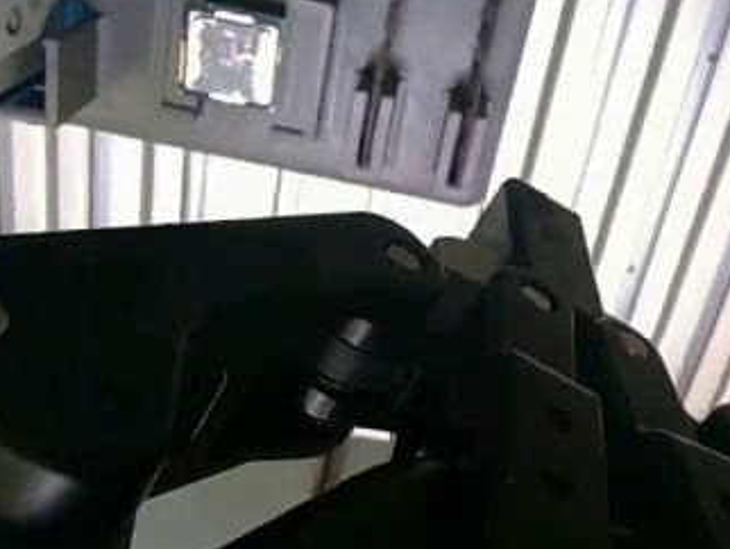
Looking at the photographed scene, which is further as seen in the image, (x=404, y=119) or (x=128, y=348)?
(x=404, y=119)

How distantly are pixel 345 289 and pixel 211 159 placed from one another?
295 mm

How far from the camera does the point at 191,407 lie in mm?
96

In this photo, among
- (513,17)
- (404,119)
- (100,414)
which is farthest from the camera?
(404,119)

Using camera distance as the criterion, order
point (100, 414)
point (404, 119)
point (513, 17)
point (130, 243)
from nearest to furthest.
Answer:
point (100, 414) → point (130, 243) → point (513, 17) → point (404, 119)

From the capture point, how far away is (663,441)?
3.77 inches

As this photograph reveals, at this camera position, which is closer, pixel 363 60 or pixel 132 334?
pixel 132 334

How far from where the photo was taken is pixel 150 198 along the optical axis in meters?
0.400

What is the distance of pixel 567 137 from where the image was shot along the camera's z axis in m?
0.362

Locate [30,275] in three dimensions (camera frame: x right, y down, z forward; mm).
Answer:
(-30, 0, 87)

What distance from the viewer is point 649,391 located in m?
0.111

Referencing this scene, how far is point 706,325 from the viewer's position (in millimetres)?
399

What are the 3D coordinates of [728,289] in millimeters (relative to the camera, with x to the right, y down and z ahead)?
(165, 7, 388)

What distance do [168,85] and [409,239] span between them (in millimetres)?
260

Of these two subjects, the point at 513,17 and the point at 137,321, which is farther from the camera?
the point at 513,17

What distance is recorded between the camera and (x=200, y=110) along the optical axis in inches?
14.26

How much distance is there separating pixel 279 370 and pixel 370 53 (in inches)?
10.24

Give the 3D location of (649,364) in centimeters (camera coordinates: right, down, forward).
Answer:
(3.9, 1.2, 11.8)

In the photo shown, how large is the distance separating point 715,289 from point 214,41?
0.237m

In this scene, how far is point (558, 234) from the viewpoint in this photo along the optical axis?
14.7 cm

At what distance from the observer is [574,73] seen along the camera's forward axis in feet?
1.146

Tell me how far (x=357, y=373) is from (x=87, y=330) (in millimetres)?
35

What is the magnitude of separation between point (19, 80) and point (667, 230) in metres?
0.260
